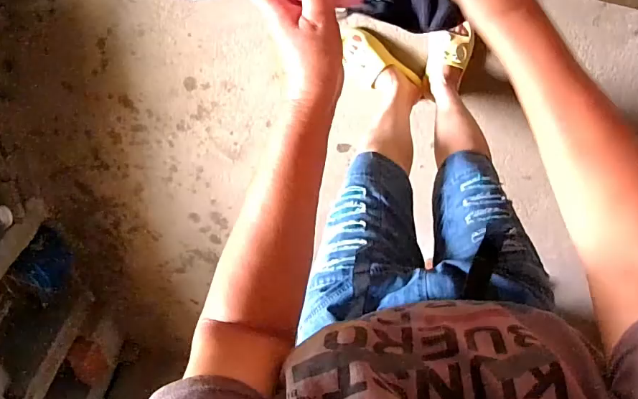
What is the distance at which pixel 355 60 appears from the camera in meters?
1.07

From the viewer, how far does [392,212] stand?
0.70m

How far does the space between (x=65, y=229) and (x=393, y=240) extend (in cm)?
159.6

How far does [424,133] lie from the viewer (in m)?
1.27

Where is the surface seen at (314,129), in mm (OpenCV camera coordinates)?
(-4, -53, 337)

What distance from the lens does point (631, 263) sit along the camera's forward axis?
0.761 feet

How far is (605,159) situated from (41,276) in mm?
2059

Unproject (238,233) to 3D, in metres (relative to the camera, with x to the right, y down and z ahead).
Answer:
(-0.065, 0.027, 0.353)

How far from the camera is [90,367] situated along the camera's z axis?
1.95 m

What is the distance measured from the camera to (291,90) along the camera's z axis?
33.3 cm

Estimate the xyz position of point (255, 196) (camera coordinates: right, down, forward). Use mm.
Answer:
(-50, -2, 350)

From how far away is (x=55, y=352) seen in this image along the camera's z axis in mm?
1766

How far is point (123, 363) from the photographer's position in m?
2.11

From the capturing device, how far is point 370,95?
1.13 m
